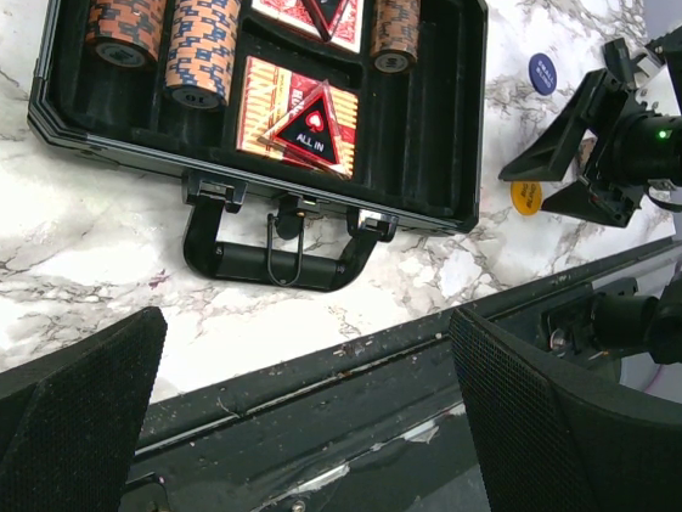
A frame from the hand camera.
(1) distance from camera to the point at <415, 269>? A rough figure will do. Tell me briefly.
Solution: The depth of the point at <415, 269> is 42 cm.
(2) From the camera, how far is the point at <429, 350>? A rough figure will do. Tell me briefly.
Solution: Seen from the camera, the point at <429, 350> lies at a depth of 43 cm.
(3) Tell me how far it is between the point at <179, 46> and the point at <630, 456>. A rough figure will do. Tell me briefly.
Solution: The point at <179, 46> and the point at <630, 456> sit about 29 cm from each other.
